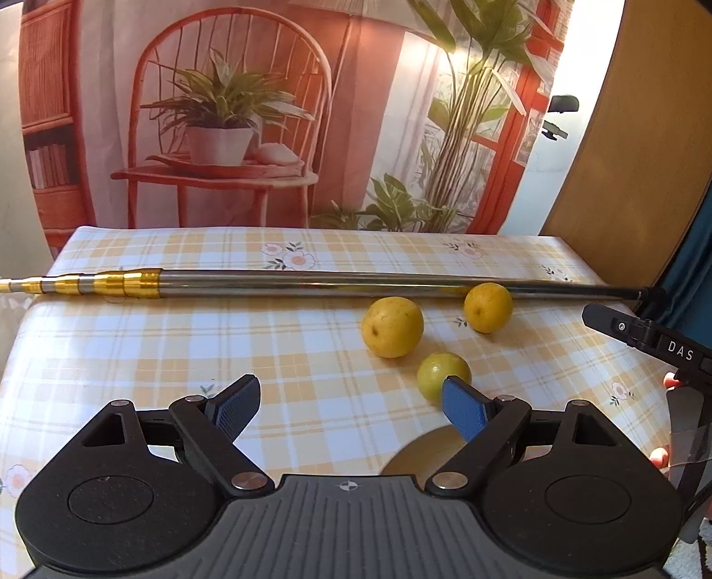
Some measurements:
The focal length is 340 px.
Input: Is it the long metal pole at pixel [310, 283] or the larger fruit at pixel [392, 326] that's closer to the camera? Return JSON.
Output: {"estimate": "larger fruit"}
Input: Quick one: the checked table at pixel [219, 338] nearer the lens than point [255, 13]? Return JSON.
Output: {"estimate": true}
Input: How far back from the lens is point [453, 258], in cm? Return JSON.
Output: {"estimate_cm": 48.7}
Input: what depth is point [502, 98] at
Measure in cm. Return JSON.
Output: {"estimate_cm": 62.6}
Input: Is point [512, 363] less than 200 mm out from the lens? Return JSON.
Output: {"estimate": false}
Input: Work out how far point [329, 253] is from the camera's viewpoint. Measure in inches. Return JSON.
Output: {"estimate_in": 17.0}
